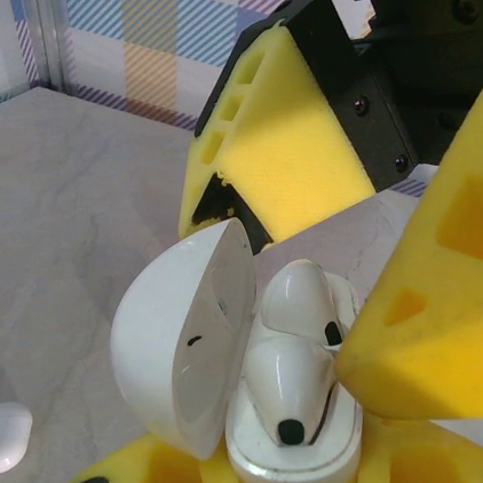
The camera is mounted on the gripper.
To bring the small white plastic earbud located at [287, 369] to the charging case located at [185, 321], should the robot move it toward the left or the right side of the image? Return JSON.
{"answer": "left"}
Given a 30 millimeters finger opening, is the small white plastic earbud too wide? Return JSON.
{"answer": false}
